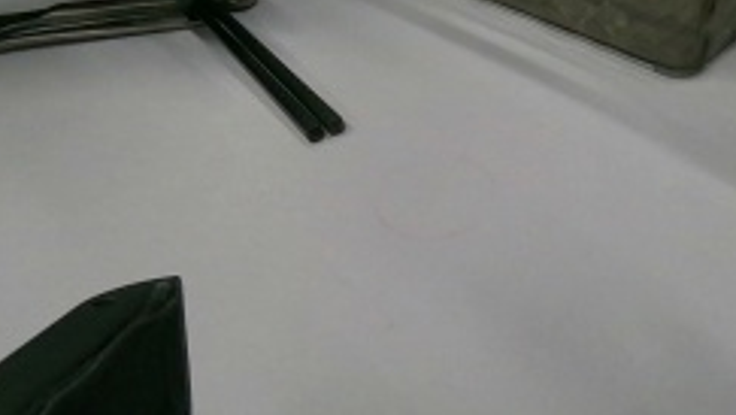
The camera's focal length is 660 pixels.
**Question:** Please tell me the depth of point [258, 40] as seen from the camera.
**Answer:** 30.9 centimeters

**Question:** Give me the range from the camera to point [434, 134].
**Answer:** 23.6 centimeters

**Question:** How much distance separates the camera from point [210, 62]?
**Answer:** 30.4 centimeters

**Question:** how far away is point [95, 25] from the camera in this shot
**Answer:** 34.2 centimeters

